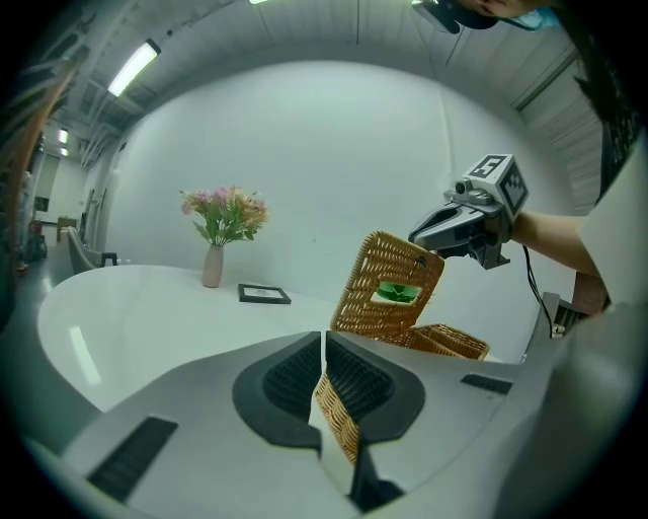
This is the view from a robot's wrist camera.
Input: Measured from the camera, is the surface at x=311, y=352 farther than the surface at x=273, y=242? True or false?
Output: False
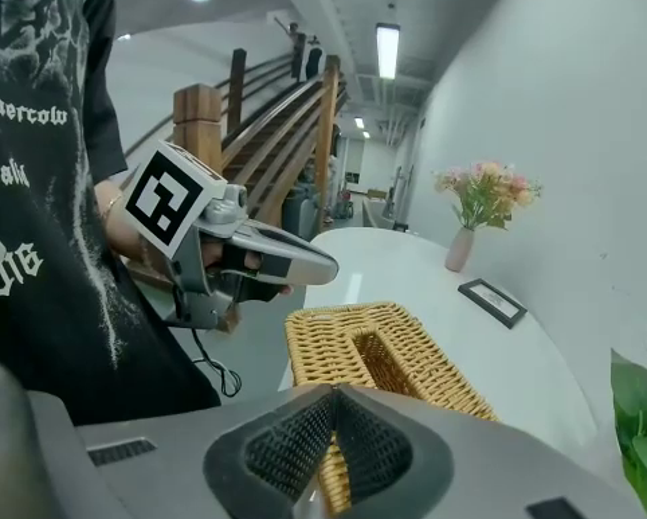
Input: Measured from the camera, is the box seen at x=383, y=348 farther than the surface at x=506, y=270? True or false?
Output: False
